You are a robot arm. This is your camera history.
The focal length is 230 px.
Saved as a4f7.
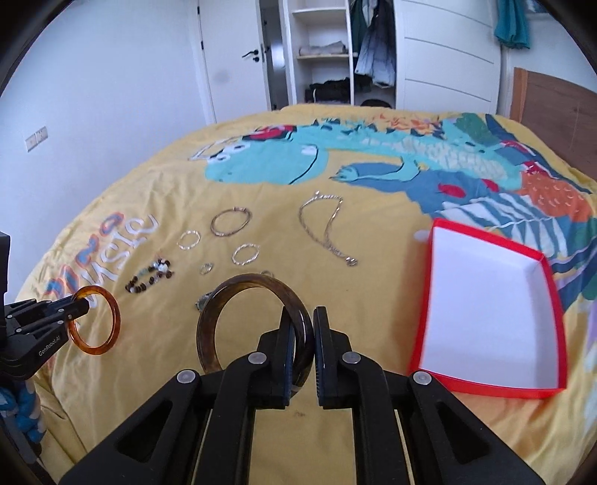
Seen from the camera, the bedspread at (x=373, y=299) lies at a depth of 24 cm.
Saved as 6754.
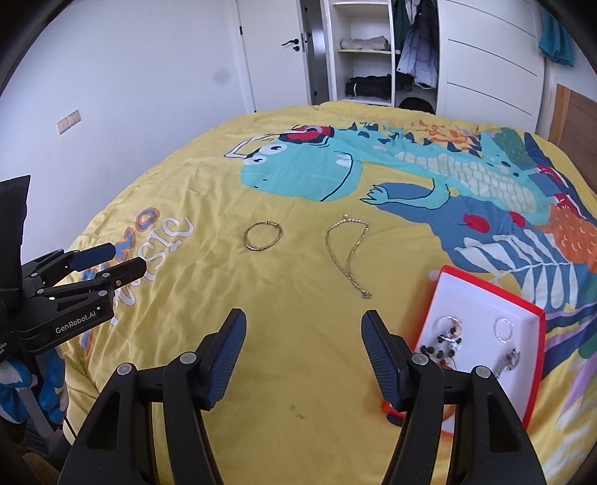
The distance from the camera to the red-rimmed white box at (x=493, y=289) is 24 cm.
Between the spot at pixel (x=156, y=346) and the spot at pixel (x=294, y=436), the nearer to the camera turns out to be the spot at pixel (x=294, y=436).
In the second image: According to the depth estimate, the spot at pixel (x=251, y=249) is 39 cm from the camera.
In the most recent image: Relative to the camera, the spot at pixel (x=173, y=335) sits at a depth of 29 cm.
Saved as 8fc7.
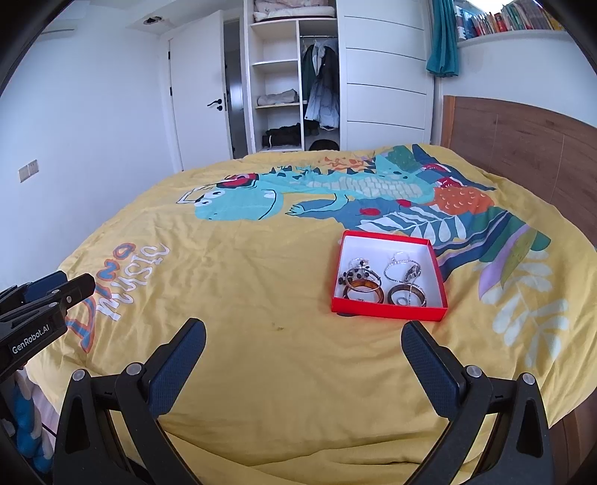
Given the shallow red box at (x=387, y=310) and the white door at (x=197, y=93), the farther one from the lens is the white door.
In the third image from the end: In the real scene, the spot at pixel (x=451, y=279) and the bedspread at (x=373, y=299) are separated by 11 cm, point to point.
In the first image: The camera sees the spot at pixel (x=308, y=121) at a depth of 77 cm.
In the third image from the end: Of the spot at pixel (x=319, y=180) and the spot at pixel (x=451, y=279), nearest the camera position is the spot at pixel (x=451, y=279).
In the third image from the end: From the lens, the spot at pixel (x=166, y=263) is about 31 cm away.
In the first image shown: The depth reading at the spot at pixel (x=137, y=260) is 31 cm.
